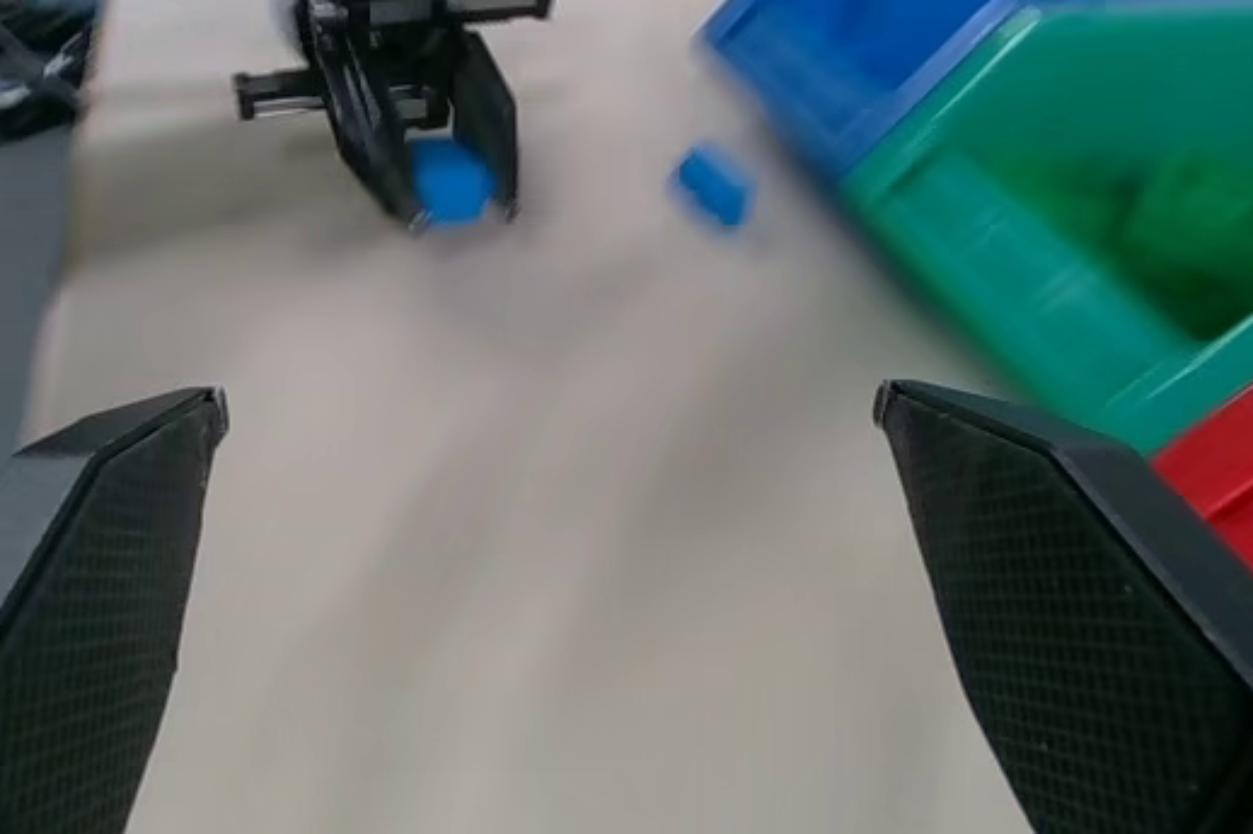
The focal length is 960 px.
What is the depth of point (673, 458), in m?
0.23
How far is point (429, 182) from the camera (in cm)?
29.4
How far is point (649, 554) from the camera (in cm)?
20.5
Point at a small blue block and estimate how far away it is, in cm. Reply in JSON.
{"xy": [709, 177], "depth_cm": 31.2}
